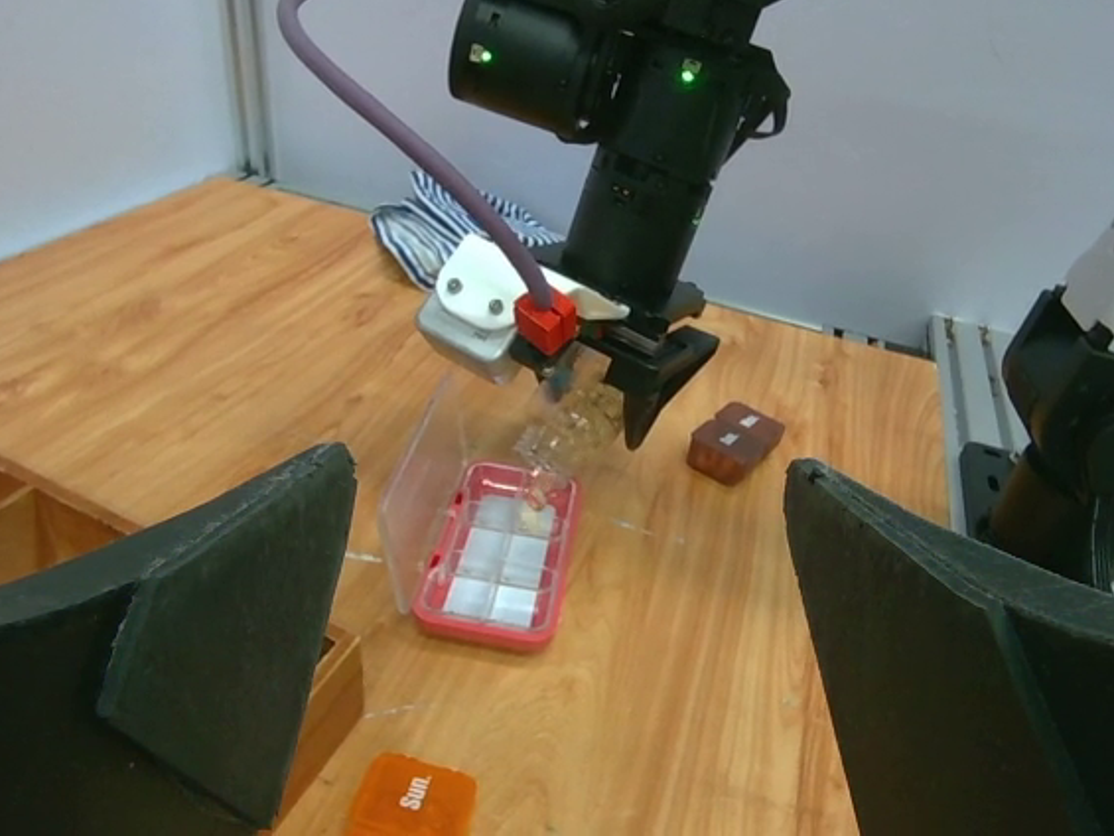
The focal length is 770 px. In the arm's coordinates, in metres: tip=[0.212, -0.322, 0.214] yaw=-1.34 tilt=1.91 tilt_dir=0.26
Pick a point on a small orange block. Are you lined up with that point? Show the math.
Small orange block: pixel (407, 797)
Spot straight below the gripper: below the picture
Offset right in the picture ≈ -0.038 m
Offset up in the picture ≈ 0.034 m
Picture right, in the arm's axes = (cos(yaw), sin(yaw)) = (cos(-1.34), sin(-1.34)) = (0.229, -0.973)
Picture up, in the arm's axes = (-sin(yaw), cos(yaw)) = (0.973, 0.229)
Move = offset right × picture right + offset up × picture up = -0.038 × (0.229, -0.973) + 0.034 × (0.973, 0.229) = (0.024, 0.045) m
Target = tip + move = (0.212, -0.322) + (0.024, 0.045) = (0.236, -0.277) m
Length of the move = √(0.024² + 0.045²) = 0.051 m
Lined up (within 0.02 m)? 0.051 ≥ 0.02, so no
